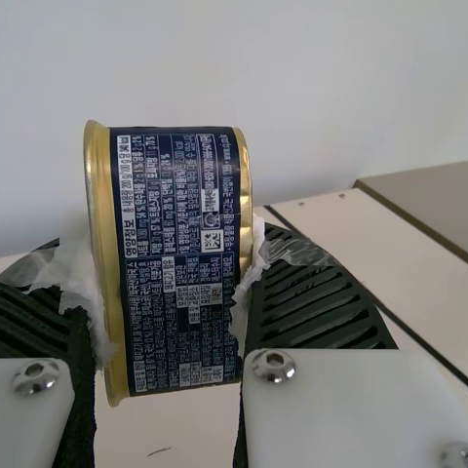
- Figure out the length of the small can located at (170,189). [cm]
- Approximately 8 cm.
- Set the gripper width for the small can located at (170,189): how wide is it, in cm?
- Approximately 4 cm.
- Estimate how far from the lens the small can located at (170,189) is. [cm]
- Approximately 11 cm.
